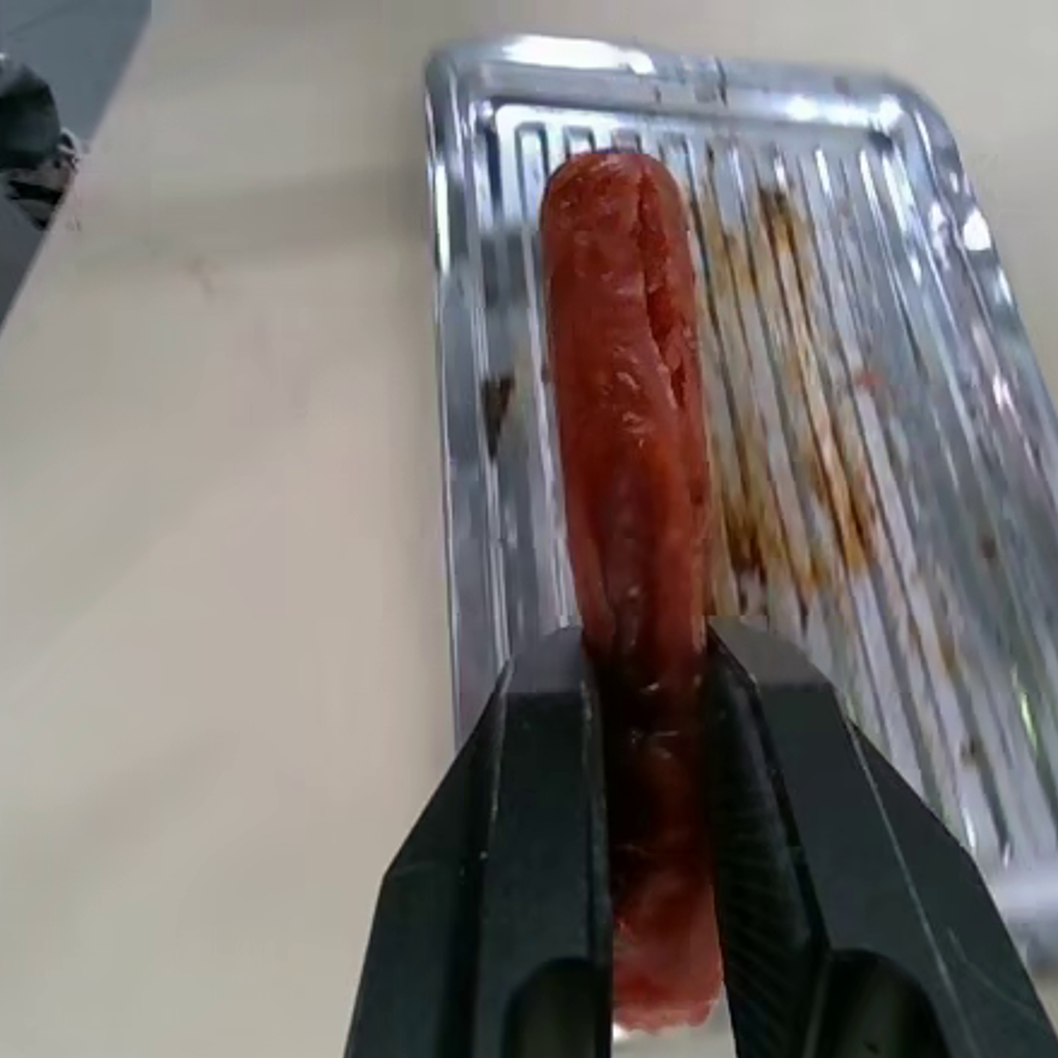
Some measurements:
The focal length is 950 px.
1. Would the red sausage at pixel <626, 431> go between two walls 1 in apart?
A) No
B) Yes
B) Yes
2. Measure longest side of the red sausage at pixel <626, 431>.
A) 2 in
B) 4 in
B) 4 in
